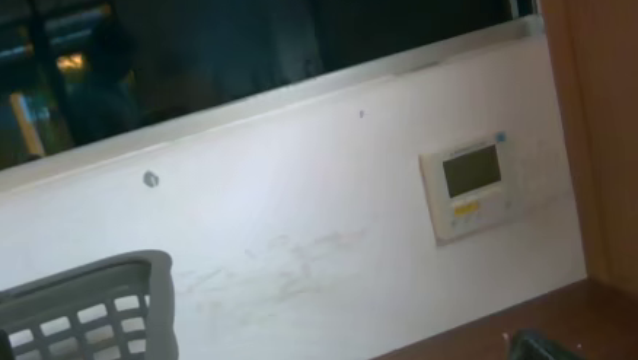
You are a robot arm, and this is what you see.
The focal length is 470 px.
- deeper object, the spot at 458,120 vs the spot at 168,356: the spot at 458,120
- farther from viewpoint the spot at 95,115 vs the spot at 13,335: the spot at 95,115
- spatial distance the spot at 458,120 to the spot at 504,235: 7 inches
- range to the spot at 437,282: 27 inches
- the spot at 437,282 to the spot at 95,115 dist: 21 inches
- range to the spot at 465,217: 27 inches
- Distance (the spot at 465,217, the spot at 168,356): 20 inches
